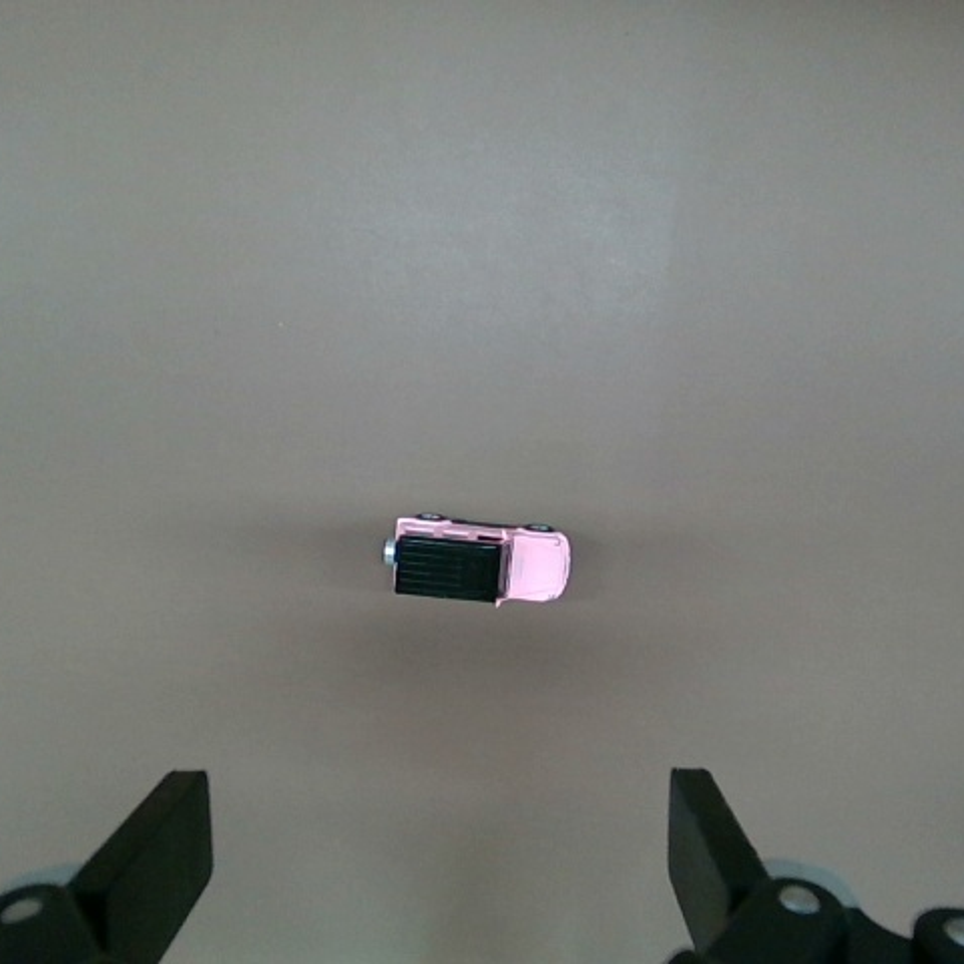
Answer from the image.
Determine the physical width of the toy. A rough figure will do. approx. 5 cm
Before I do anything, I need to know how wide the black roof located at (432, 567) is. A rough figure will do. approx. 4 cm
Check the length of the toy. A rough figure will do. approx. 13 cm
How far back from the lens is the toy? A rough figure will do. approx. 53 cm
